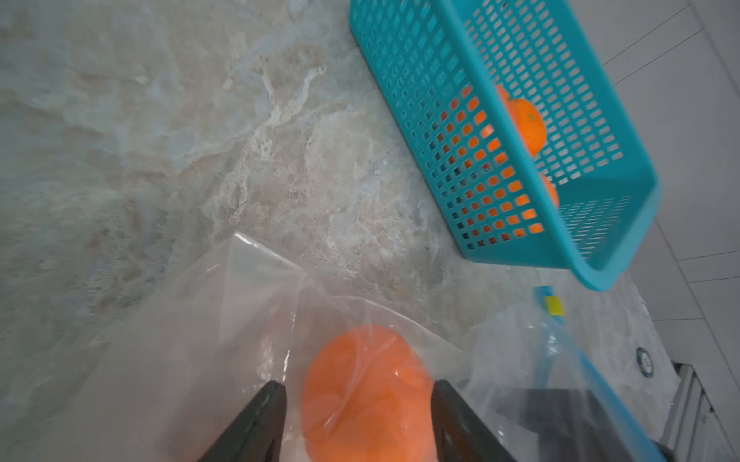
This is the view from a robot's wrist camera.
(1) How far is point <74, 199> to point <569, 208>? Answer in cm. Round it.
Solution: 45 centimetres
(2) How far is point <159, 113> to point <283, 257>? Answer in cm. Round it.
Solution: 12 centimetres
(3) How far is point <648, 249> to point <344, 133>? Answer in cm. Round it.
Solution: 58 centimetres
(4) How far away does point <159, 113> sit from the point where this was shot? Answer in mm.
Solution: 175 millimetres
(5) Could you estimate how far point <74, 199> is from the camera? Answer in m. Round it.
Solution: 0.14 metres
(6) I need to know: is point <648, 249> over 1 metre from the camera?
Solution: no
